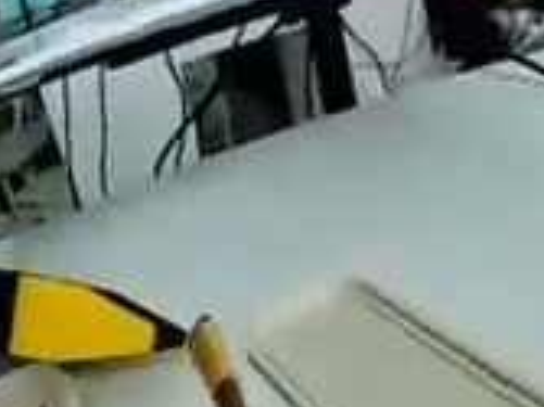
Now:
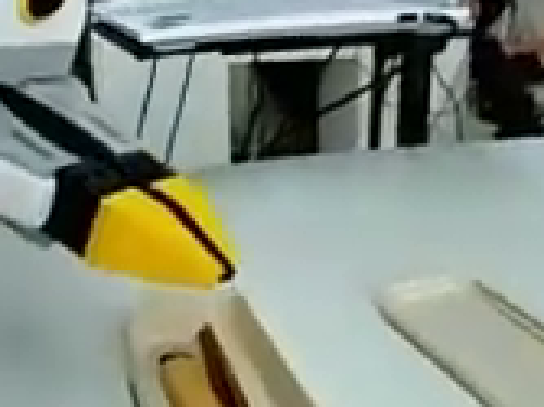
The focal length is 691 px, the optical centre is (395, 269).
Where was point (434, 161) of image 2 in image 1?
[350, 129]
